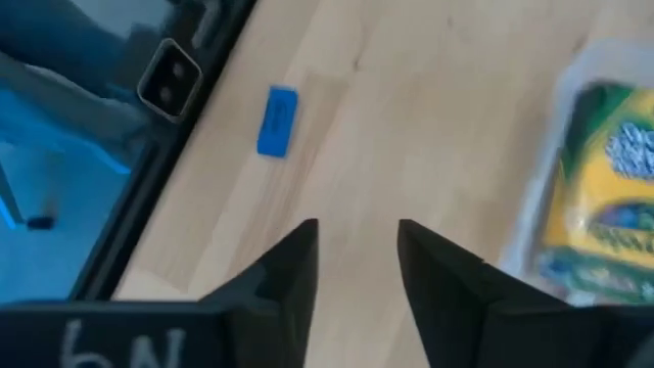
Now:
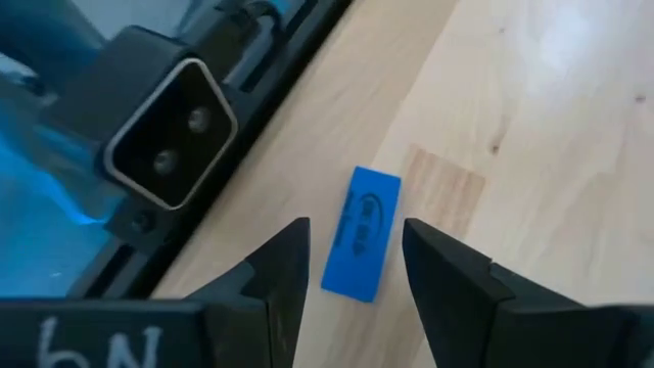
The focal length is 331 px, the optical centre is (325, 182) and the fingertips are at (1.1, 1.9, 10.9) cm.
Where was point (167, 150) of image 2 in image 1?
[165, 87]
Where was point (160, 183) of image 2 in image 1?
[165, 104]
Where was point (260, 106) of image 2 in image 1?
[216, 56]
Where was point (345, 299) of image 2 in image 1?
[270, 157]
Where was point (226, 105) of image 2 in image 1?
[192, 60]
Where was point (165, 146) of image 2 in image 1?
[164, 85]
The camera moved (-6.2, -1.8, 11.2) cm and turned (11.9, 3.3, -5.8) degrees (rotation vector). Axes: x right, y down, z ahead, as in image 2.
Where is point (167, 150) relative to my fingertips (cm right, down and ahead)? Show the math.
Same point in image 1: (165, 87)
Lens distortion: small, but there's too little parallax to triangulate reliably
Estimated depth ~ 10.5 cm
Right of the camera = (x - centre x) * depth / focal length = (167 - 325) * 10.5 / 331 = -5.0 cm
Down from the camera = (y - centre y) * depth / focal length = (150 - 182) * 10.5 / 331 = -1.0 cm
Offset = (right, down, depth) - fingertips = (-5.0, -1.0, 10.5) - (1.1, 1.9, 10.9) = (-6.1, -2.9, -0.4) cm
Would closing now pinch that exact spot? no
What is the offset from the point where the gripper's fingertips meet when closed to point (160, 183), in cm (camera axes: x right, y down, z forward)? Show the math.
Same point in image 1: (165, 104)
Lens distortion: small
Corrected for the turn = (165, 104) rotated by (-11.9, -3.3, 5.8) degrees = (152, 156)
Disparity in y = 156 - 183 = -27 px
Pixels from centre = 156 - 182 = -26 px
Depth = (focal length * move down - pixels from centre * move ahead) / disparity = (331 * (-1.8) - (-26) * 11.2) / (-27) = (-595.8 - (-291.2)) / (-27) = -304.6 / (-27) = 11.3 cm
Right of the camera = (x - centre x) * depth / focal length = (160 - 325) * 11.3 / 331 = -5.6 cm
Down from the camera = (y - centre y) * depth / focal length = (183 - 182) * 11.3 / 331 = 0.0 cm
Offset = (right, down, depth) - fingertips = (-5.6, 0.0, 11.3) - (1.1, 1.9, 10.9) = (-6.7, -1.9, 0.4) cm
Would closing now pinch that exact spot? no
